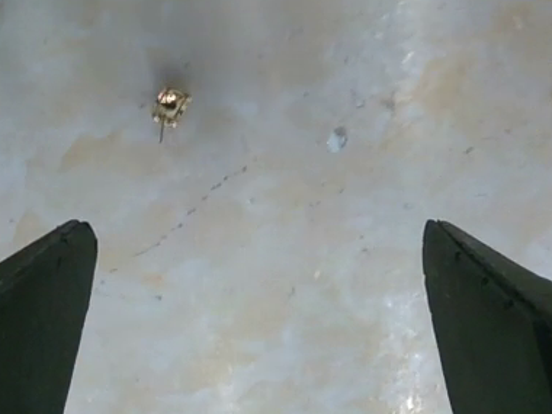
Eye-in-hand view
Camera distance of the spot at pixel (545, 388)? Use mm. roughly 86 mm
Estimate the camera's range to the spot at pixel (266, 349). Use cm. roughly 24.6 cm
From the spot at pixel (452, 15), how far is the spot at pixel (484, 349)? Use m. roughly 0.123 m
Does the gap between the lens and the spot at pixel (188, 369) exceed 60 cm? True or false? false
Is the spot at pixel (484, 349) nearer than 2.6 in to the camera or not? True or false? false
